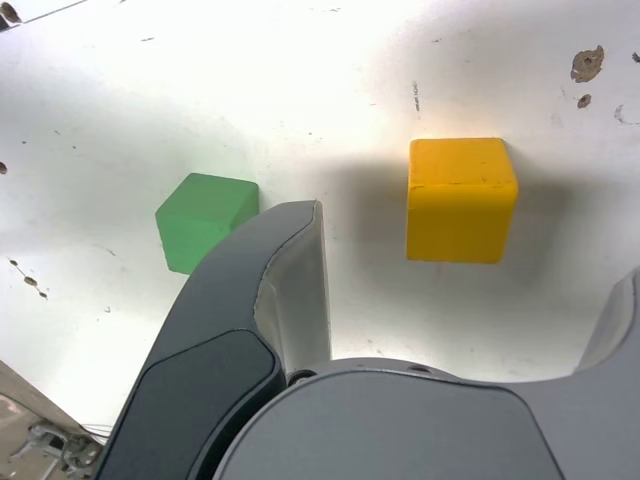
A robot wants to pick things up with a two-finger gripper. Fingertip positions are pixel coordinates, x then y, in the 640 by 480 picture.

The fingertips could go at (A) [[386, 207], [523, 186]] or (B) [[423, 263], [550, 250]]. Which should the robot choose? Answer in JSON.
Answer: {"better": "A", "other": "misses"}

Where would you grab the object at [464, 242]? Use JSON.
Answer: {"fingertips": [[383, 187], [525, 187]]}

